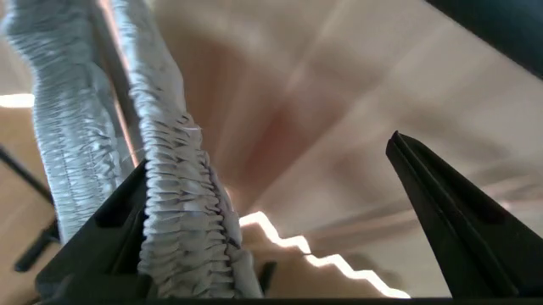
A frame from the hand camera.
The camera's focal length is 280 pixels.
(1) Along the optical axis, what's the offset from the spot at column 427, row 64 to the spot at column 338, row 224?
Solution: about 47.3 cm
(2) Is the spot at column 504, row 119 nearer to the point the photo was taken from than the spot at column 455, row 150?
Solution: yep
(3) distance from camera to the spot at column 302, row 207?
Solution: about 79.7 cm
